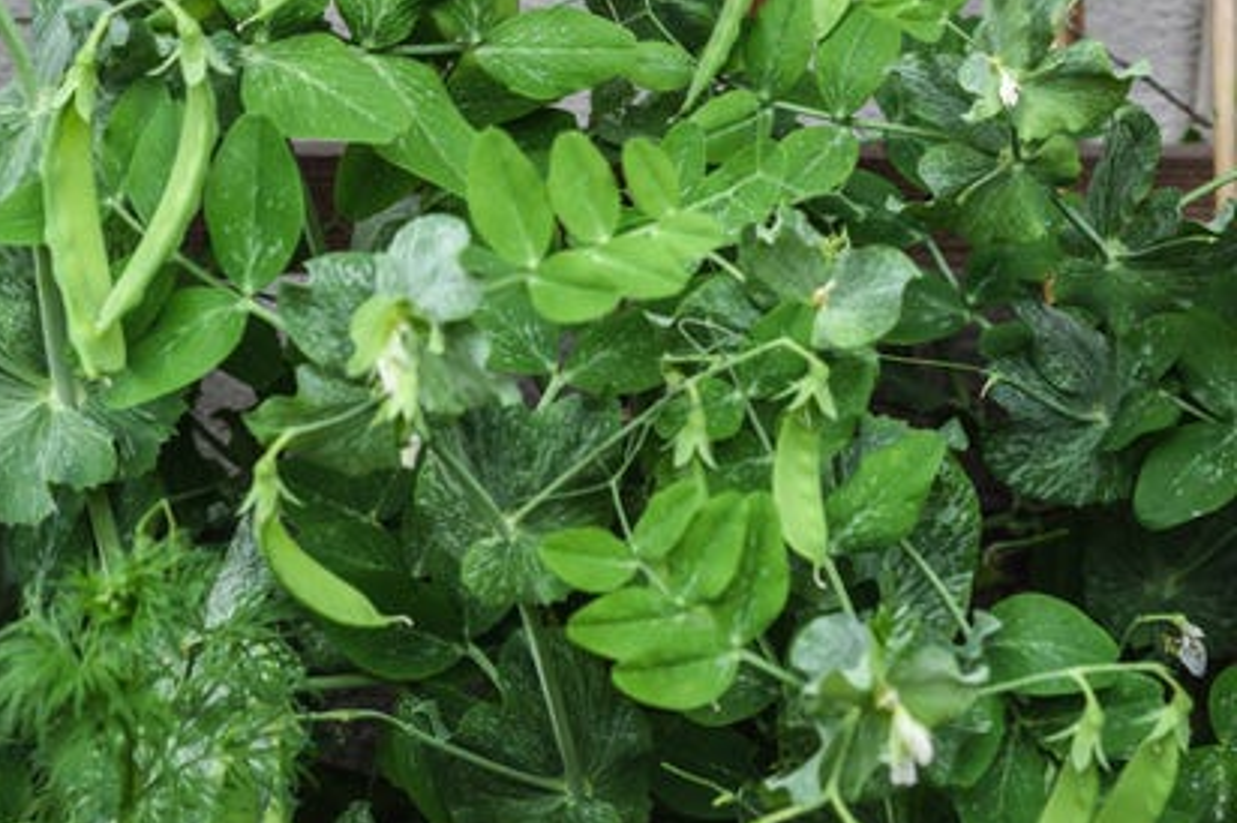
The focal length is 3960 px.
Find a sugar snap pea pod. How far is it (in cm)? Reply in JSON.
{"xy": [172, 190], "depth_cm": 104.0}
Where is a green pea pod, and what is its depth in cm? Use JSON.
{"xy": [79, 238], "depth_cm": 103.7}
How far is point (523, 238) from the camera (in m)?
1.014
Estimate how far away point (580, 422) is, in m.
1.082
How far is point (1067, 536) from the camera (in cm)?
122.5
